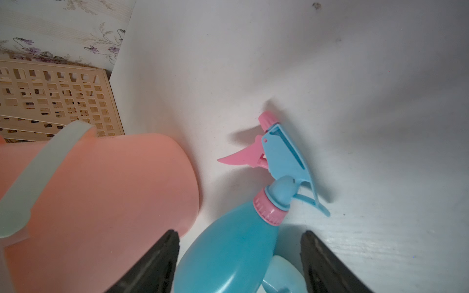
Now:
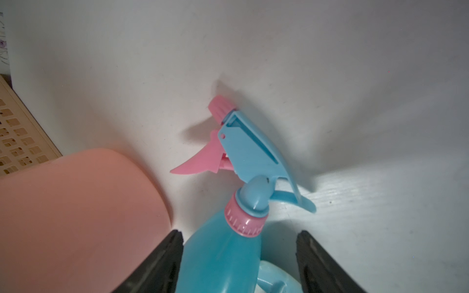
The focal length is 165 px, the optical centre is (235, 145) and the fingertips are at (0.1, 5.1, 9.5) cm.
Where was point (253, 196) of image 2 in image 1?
[279, 192]
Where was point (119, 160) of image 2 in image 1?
[174, 146]
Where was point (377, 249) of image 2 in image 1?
[382, 269]
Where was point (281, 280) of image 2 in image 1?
[287, 286]
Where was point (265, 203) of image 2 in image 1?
[288, 200]
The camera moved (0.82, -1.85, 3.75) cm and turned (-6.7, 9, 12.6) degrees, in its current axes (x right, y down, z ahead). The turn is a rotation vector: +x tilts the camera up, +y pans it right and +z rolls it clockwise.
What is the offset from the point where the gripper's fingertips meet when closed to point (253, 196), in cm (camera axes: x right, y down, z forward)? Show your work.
Same point in image 1: (279, 192)
Lens distortion: small
Without the rotation = (279, 192) rotated by (6.7, -9, -12.6) degrees = (258, 163)
Shift in y = 163 - 196 = -33 px
Pixels from centre = 163 - 145 = 18 px
Depth = (focal length * move down - pixels from centre * move ahead) / shift = (165 * (-1.85) - 18 * 3.75) / (-33) = (-305.25 - 67.5) / (-33) = -372.75 / (-33) = 11.3 cm
Right of the camera ~ 1.2 cm
Down from the camera ~ 3.3 cm
From the fingertips = (right, down, depth) - fingertips = (1.2, 3.3, 11.3) - (0.1, 5.1, 9.5) = (1.1, -1.8, 1.8) cm
Between the fingers? no
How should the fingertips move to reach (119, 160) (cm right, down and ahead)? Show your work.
Same point in image 1: (174, 146)
Lens distortion: small
Without the rotation = (174, 146) rotated by (6.7, -9, -12.6) degrees = (142, 143)
Shift in x = 142 - 119 = 23 px
Pixels from centre = 142 - 235 = -93 px
Depth = (focal length * move right - pixels from centre * move ahead) / shift = (165 * 0.82 - (-93) * 3.75) / 23 = (135.3 - (-348.75)) / 23 = 484.05 / 23 = 21.0 cm
Right of the camera ~ -14.9 cm
Down from the camera ~ 1.7 cm
From the fingertips = (right, down, depth) - fingertips = (-14.9, 1.7, 21.0) - (0.1, 5.1, 9.5) = (-15.0, -3.4, 11.5) cm
Between the fingers? no
